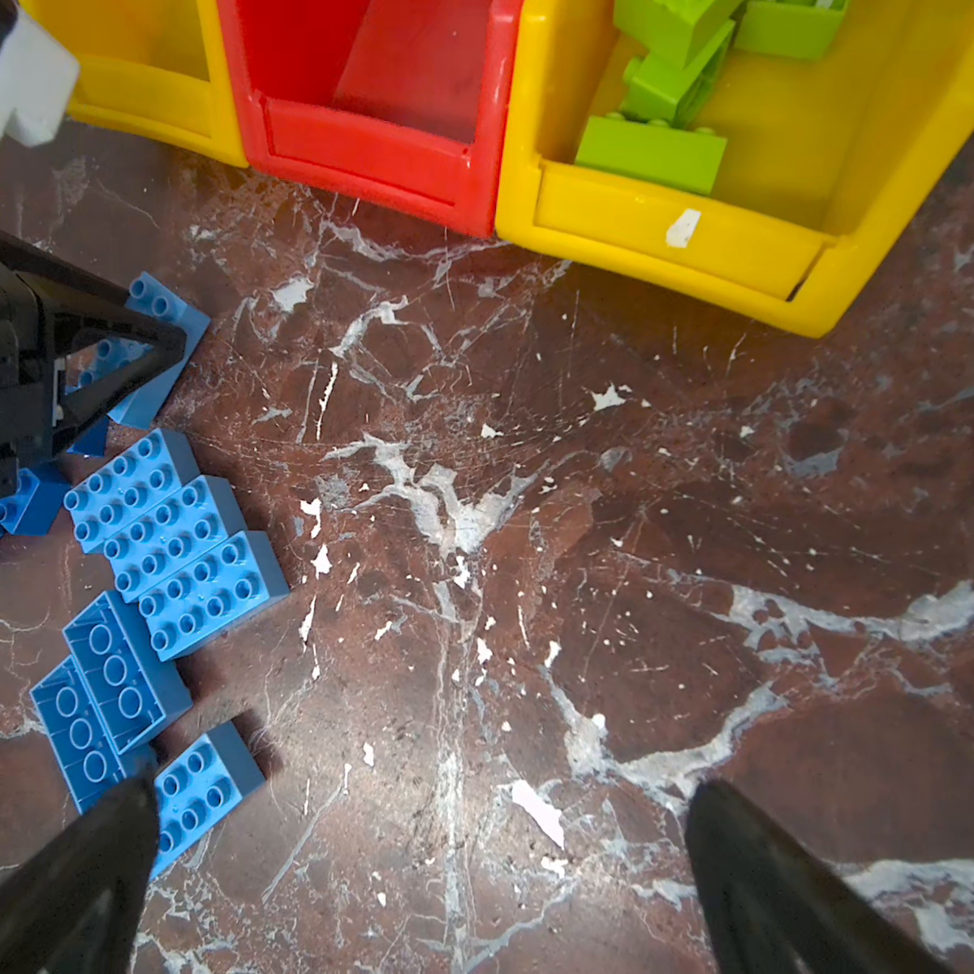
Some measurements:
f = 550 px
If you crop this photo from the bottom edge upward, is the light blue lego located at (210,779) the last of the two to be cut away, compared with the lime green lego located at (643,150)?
no
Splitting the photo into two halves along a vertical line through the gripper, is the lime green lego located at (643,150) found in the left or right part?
right
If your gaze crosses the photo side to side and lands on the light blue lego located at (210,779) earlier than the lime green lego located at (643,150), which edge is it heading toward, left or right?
right
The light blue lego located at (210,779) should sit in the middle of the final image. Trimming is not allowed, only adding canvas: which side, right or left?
left
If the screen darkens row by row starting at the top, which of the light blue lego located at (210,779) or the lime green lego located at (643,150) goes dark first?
the lime green lego
